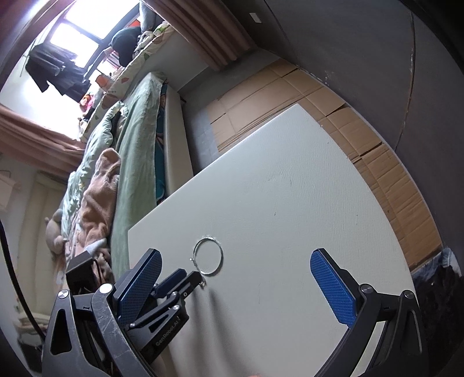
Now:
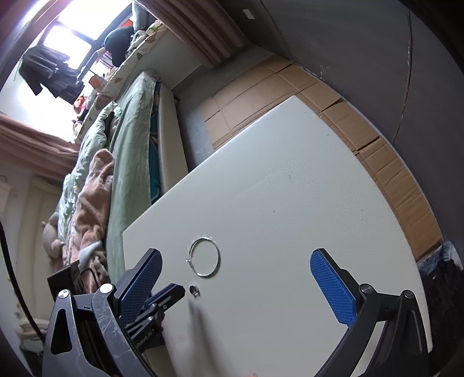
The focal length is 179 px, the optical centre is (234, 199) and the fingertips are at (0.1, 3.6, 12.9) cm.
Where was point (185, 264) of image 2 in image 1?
[189, 262]
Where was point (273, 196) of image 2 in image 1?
[275, 199]
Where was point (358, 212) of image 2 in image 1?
[354, 216]
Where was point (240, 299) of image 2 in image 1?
[242, 296]
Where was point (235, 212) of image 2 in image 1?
[238, 214]
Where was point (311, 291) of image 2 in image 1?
[311, 291]
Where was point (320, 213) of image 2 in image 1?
[318, 216]
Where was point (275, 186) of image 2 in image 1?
[276, 190]
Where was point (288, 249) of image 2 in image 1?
[289, 250]
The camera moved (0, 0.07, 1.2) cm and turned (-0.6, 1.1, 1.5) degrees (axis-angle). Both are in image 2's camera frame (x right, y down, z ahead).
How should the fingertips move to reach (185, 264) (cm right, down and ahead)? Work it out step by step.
Same point in image 1: (189, 262)
Lens distortion: small
Without the rotation = (189, 262) rotated by (0.6, -1.1, -1.5) degrees = (187, 261)
Disparity in y = 261 - 264 = -3 px, too small to triangulate
Estimated depth ≈ 23.1 cm
Right of the camera ≈ -6.9 cm
Down from the camera ≈ 9.0 cm
From the fingertips = (right, down, depth) - fingertips = (-6.9, 9.0, 23.1) - (0.1, 3.6, 12.9) = (-7.0, 5.4, 10.2) cm
Between the fingers? no
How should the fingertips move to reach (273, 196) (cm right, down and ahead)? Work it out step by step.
Same point in image 1: (275, 199)
Lens distortion: small
Without the rotation = (275, 199) rotated by (0.6, -1.1, -1.5) degrees = (271, 196)
Disparity in x = 271 - 273 = -2 px, too small to triangulate
Estimated depth ≈ 18.9 cm
Right of the camera = (x - centre x) · depth / focal length = (273 - 234) · 18.9 / 179 = 4.1 cm
Down from the camera = (y - centre y) · depth / focal length = (196 - 199) · 18.9 / 179 = -0.3 cm
From the fingertips = (right, down, depth) - fingertips = (4.1, -0.3, 18.9) - (0.1, 3.6, 12.9) = (4.0, -3.9, 6.0) cm
Between the fingers? no
